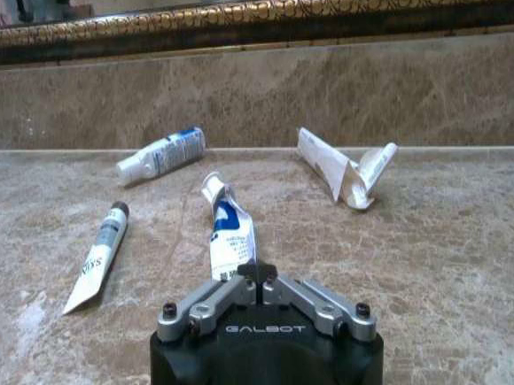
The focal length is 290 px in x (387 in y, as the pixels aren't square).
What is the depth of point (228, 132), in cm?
50.3
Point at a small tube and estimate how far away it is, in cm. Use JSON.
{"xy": [112, 227], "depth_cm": 29.0}
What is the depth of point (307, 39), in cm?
44.2
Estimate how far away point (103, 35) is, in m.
0.49
